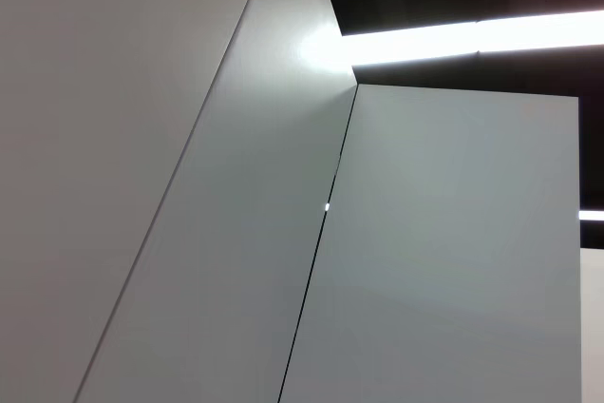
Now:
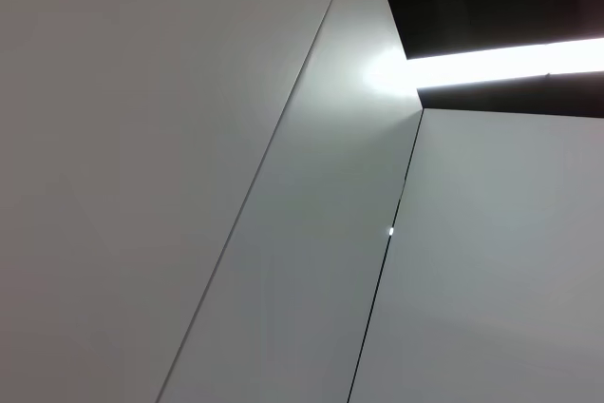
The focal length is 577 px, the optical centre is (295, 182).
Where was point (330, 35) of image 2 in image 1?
[261, 7]
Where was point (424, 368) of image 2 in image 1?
[358, 342]
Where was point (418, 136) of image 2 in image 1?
[353, 112]
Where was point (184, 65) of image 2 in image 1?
[101, 33]
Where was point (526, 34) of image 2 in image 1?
[457, 12]
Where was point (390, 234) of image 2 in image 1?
[326, 210]
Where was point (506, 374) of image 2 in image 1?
[437, 345]
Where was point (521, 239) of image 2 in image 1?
[452, 213]
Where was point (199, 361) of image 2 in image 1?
[126, 348]
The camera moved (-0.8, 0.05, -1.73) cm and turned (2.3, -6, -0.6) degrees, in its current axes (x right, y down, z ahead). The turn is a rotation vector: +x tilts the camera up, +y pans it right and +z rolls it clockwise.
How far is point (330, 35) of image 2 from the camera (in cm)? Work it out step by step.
Match in image 1: (261, 7)
Lens distortion: small
With the camera's turn undone = (261, 7) rotated by (-2.3, 6, 0.6) degrees = (323, 32)
Disparity in x = 323 - 330 = -7 px, too small to triangulate
Depth ~ 75.2 cm
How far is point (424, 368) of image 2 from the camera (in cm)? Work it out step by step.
Match in image 1: (358, 342)
Lens distortion: small
With the camera's turn undone = (358, 342) rotated by (-2.3, 6, 0.6) degrees = (419, 371)
Disparity in x = 419 - 424 = -5 px, too small to triangulate
Depth ~ 88.2 cm
